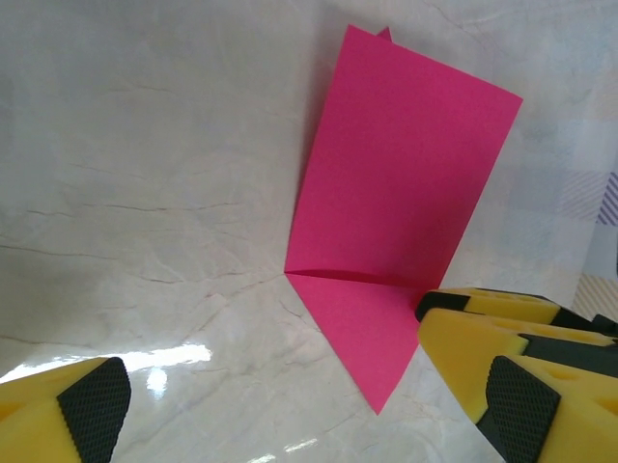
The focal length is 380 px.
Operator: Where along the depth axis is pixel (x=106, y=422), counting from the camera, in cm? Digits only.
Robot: 8.4
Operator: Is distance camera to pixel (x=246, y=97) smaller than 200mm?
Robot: Yes.
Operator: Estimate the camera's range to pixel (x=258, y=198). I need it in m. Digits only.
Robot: 0.139
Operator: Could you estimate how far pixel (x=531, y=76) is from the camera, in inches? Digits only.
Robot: 11.2
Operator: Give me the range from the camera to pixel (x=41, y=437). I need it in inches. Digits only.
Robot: 2.5
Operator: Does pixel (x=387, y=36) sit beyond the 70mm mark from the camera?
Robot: Yes.
